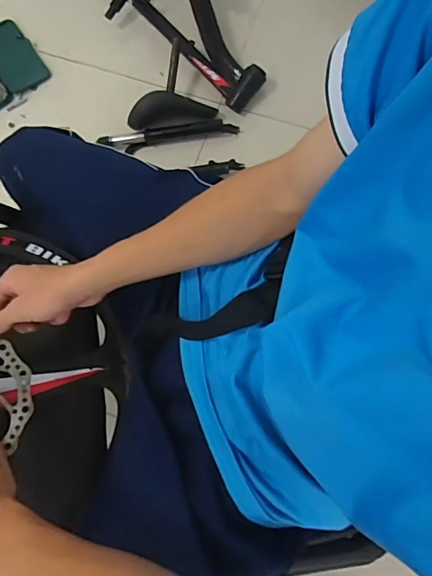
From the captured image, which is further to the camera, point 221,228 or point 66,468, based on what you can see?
point 66,468

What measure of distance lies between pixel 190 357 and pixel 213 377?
36 mm

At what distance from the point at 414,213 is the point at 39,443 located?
49.2 cm

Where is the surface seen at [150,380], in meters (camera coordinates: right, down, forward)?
(-0.071, 0.099, 0.516)

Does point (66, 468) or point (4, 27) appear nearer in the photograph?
point (66, 468)

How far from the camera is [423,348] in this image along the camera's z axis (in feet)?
0.881

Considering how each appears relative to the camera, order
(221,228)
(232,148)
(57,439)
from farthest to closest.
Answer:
(232,148) > (57,439) > (221,228)

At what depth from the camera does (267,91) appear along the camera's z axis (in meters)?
1.126

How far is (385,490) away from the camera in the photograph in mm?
300

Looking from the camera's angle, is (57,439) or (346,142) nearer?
(346,142)

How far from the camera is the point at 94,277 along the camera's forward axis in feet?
1.519

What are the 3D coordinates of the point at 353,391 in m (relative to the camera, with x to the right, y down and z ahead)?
(0.095, 0.070, 0.315)

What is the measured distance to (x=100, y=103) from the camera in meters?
1.190

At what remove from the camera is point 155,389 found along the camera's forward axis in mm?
513

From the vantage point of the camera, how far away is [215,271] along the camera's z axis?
18.68 inches

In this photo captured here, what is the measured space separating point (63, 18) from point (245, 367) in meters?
1.247

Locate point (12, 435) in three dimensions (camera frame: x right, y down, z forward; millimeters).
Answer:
(-211, 150, 508)

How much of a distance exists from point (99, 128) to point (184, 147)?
10.01 inches

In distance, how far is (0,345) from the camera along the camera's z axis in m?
0.520

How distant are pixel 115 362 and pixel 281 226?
1.004 feet

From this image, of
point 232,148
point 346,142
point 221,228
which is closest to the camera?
point 346,142

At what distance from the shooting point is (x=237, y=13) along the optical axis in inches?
45.11
